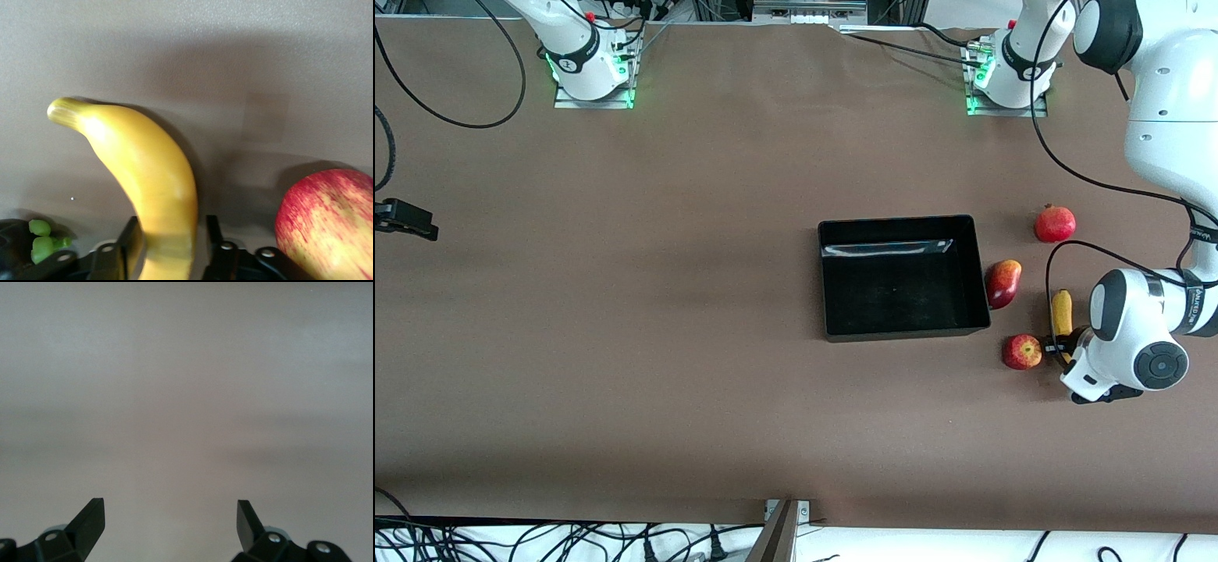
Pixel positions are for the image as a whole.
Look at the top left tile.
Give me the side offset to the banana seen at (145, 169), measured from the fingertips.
Left: 12 mm.
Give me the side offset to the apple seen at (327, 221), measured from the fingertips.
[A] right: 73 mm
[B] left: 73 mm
A
